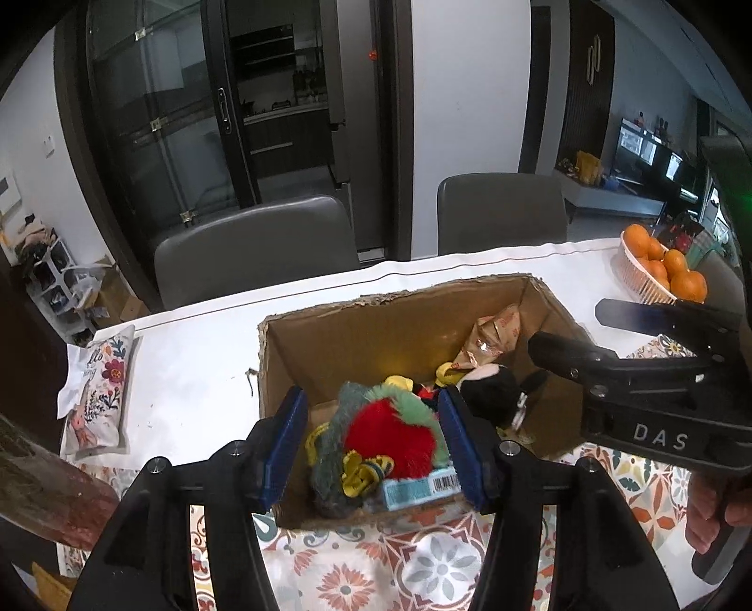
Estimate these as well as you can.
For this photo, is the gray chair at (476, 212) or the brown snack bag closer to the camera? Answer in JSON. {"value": "brown snack bag"}
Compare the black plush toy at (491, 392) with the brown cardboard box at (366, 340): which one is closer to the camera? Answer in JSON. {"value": "black plush toy"}
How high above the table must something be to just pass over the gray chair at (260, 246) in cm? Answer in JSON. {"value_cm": 10.0}
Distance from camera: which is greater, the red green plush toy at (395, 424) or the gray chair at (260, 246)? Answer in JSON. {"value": "gray chair"}
